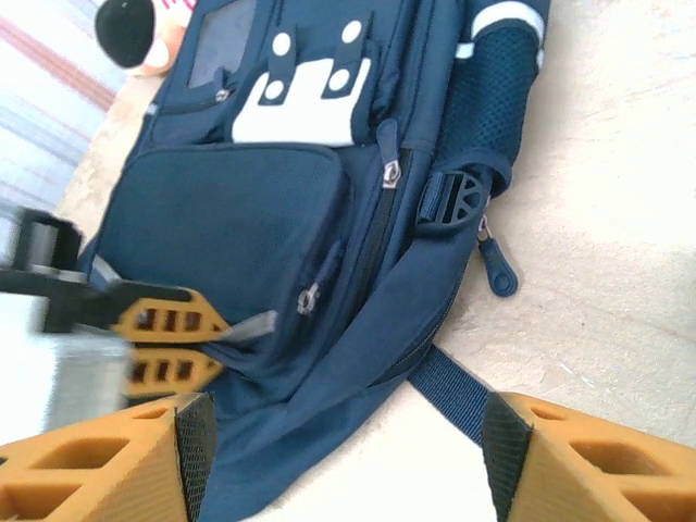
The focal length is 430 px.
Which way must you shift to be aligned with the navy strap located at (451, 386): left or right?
Right
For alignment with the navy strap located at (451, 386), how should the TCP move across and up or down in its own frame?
Right by 5cm / down by 8cm
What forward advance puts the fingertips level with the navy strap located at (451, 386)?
Roughly 9cm
